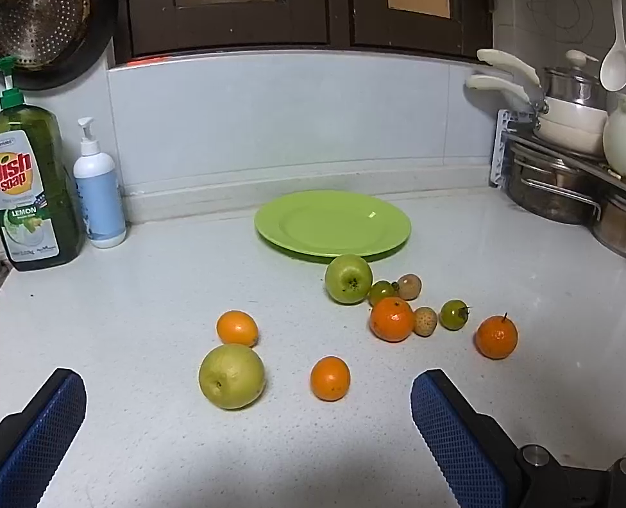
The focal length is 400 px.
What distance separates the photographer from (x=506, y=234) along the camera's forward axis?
588mm

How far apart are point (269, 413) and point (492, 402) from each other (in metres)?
0.187

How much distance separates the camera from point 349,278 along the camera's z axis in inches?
15.61

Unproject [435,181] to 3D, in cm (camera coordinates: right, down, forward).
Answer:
(24.5, -14.1, 74.4)

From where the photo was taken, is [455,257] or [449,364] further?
[455,257]

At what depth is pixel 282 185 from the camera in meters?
0.644

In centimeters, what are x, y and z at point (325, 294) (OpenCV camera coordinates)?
(1.4, 4.5, 43.0)

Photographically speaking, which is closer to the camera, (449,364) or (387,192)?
(449,364)

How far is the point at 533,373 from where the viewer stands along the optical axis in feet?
1.054

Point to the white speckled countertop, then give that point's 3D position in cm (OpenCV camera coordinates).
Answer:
(138, 441), at (-12.5, 14.0, 24.7)

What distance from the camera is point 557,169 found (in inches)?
23.80

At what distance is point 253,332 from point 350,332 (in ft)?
0.311

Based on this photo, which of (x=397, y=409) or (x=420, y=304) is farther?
(x=420, y=304)

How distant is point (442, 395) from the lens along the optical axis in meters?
0.097

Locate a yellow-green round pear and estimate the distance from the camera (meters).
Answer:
(232, 376), 0.267 meters

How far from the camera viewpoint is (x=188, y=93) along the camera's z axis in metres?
0.537

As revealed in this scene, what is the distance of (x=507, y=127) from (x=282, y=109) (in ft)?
1.525

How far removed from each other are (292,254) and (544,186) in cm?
47.0

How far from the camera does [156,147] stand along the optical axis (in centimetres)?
55.9
